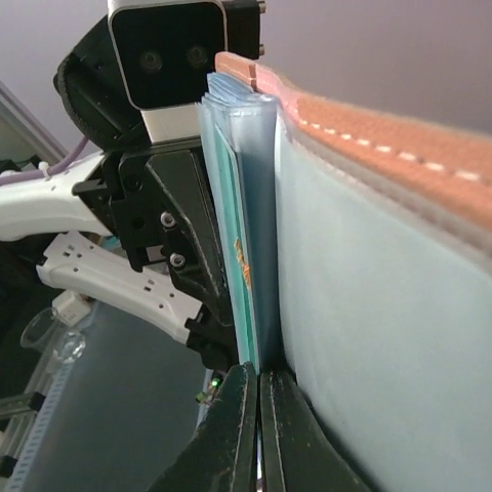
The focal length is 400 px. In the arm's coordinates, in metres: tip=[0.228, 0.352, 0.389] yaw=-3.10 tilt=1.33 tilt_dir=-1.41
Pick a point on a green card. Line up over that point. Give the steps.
Green card: pixel (244, 257)
Where the gripper would land: below the picture
Gap right in the picture ≈ 0.006 m
Gap up in the picture ≈ 0.022 m
Picture right, in the arm's axes = (cos(yaw), sin(yaw)) = (cos(-3.10), sin(-3.10)) = (-0.999, -0.042)
Picture up, in the arm's axes = (-sin(yaw), cos(yaw)) = (0.042, -0.999)
Move = gap right × picture right + gap up × picture up = 0.006 × (-0.999, -0.042) + 0.022 × (0.042, -0.999) = (-0.005, -0.022) m
New position = tip + move = (0.228, 0.352) + (-0.005, -0.022) = (0.223, 0.330) m
Distance to move = √((-0.005)² + (-0.022)²) = 0.023 m
Lined up before the move (within 0.02 m)? 0.023 ≥ 0.02, so no
